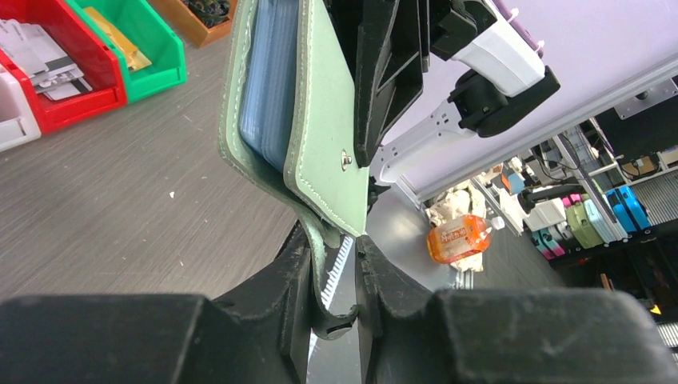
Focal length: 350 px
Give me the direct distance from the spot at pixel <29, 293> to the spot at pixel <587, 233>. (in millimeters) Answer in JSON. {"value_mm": 5325}
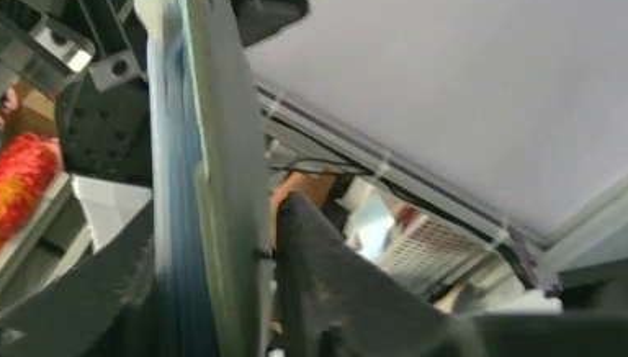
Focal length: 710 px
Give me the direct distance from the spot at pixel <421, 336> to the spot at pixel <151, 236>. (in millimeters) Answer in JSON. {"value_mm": 52}
